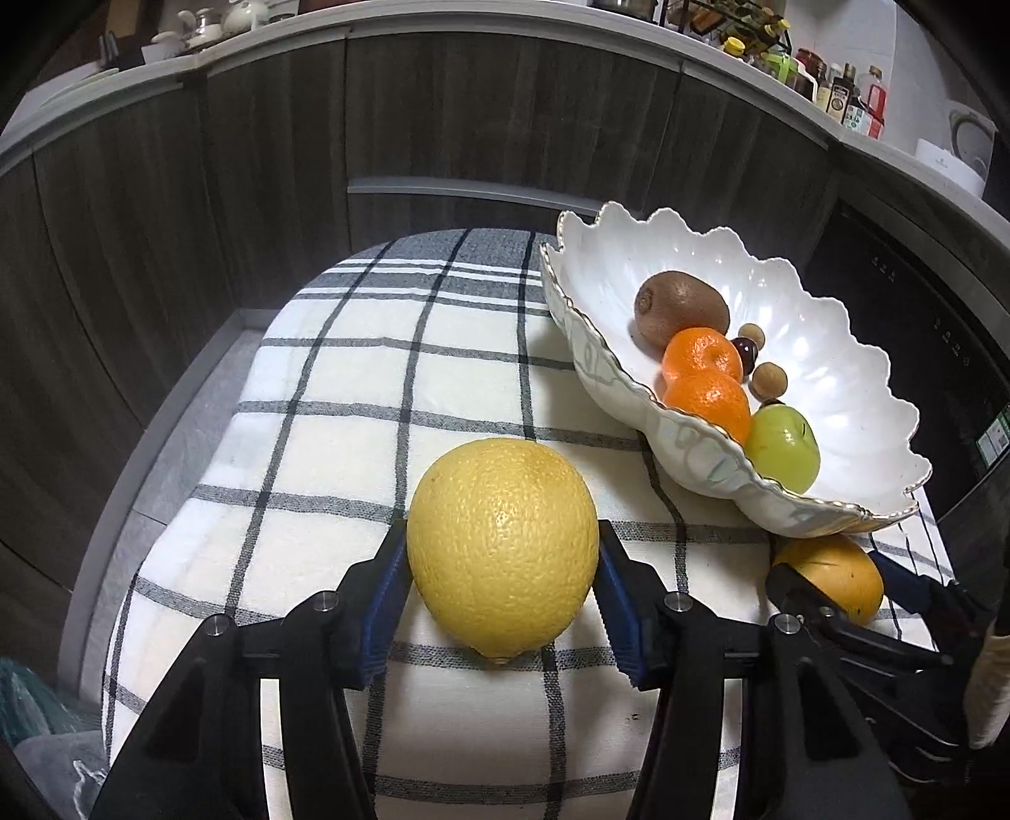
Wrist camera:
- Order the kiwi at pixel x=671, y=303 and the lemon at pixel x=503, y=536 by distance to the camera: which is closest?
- That's the lemon.
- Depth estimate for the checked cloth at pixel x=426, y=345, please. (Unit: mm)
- That's 223 mm.
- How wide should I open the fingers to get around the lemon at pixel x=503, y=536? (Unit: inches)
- 2.0 in or so.
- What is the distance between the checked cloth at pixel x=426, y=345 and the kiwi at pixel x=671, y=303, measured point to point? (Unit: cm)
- Roughly 14.7 cm.
